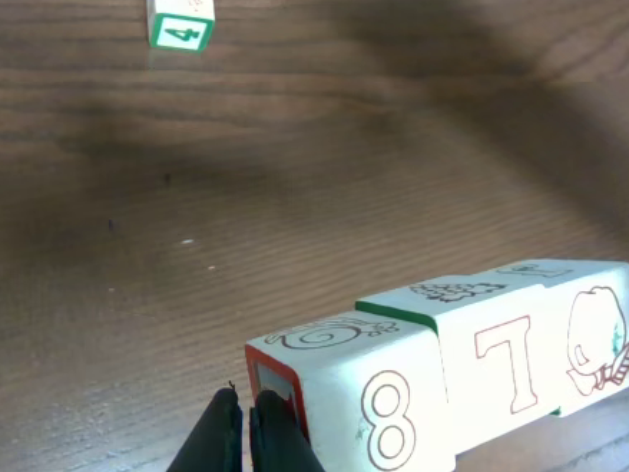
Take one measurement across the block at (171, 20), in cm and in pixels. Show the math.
Real span ≈ 3.3 cm
Endpoints: (148, 20), (214, 20)
Span in pixels = 214 − 148 = 66 px
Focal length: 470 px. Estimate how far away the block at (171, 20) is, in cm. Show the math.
Distance = focal length × real span / span in pixels = 470 × 3.3 / 66 = 23.5 cm
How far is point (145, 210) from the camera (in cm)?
23.4
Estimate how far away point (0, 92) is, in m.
0.221
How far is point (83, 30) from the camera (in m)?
0.241
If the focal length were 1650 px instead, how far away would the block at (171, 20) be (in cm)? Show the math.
Distance = focal length × real span / span in pixels = 1650 × 3.3 / 66 = 82.5 cm
